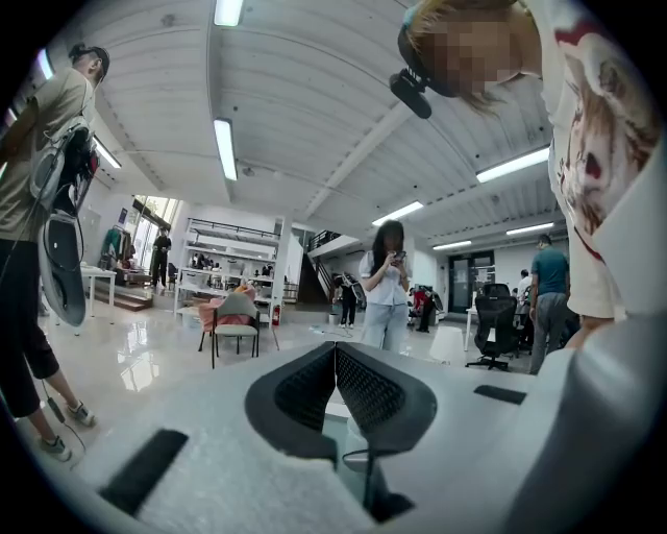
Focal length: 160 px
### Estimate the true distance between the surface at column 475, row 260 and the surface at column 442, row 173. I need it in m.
about 4.35 m

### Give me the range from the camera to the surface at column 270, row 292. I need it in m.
about 3.26 m

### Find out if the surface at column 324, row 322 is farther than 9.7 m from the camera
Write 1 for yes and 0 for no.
0

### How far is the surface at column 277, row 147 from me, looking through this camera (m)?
about 1.93 m

